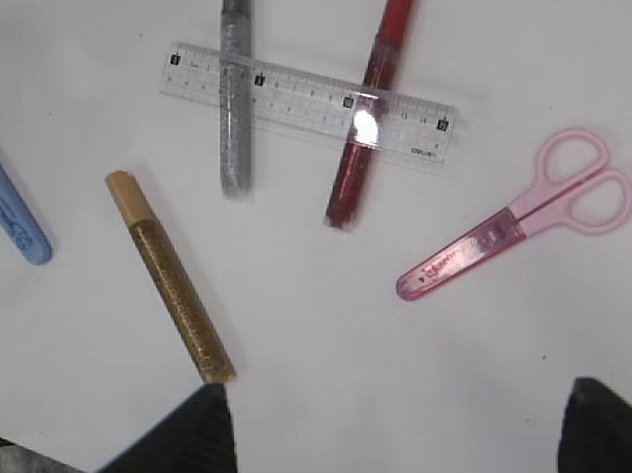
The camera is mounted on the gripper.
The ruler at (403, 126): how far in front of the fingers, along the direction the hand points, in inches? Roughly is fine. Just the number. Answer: 9
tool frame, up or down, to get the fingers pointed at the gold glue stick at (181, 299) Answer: down
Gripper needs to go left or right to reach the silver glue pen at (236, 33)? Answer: left
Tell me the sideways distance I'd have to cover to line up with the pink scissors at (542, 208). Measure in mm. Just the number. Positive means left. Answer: -77
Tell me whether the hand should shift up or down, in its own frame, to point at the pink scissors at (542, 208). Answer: down
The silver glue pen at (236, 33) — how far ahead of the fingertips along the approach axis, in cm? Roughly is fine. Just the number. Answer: 26
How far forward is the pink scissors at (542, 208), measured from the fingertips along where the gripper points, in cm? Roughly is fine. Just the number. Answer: 19
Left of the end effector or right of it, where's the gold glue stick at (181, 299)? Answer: left
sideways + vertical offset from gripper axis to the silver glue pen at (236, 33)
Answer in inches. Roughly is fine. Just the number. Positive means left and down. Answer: 3, -2
